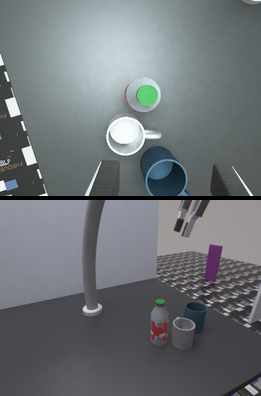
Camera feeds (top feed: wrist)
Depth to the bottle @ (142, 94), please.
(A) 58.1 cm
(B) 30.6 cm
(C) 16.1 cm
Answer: B
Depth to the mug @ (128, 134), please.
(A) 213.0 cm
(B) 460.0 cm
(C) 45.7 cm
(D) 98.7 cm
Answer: C
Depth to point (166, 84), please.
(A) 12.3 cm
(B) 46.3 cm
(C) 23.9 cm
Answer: B
